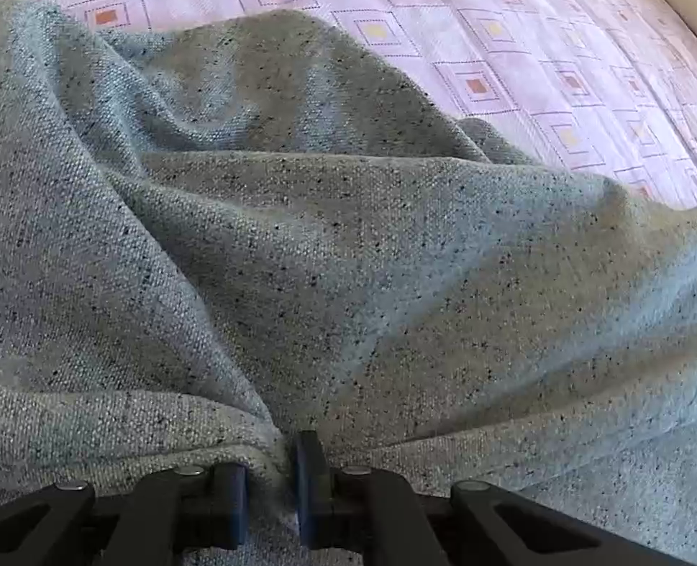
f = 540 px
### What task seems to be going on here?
The speckled grey cloth is being handled, perhaps to fold or move it.

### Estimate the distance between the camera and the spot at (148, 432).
The estimated depth of the spot at (148, 432) from the camera is 12.1 centimeters.

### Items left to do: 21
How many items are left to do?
21 items

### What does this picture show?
A black gripper is closed around a fold of speckled grey fabric lying on a pink sheet patterned with squares.

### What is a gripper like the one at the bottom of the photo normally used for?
It is used for grasping and moving objects.

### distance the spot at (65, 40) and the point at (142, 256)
The spot at (65, 40) and the point at (142, 256) sit about 9.5 centimeters from each other.

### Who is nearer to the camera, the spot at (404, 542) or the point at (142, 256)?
Checking the spot at (404, 542) against the point at (142, 256), the one with less depth is the spot at (404, 542).

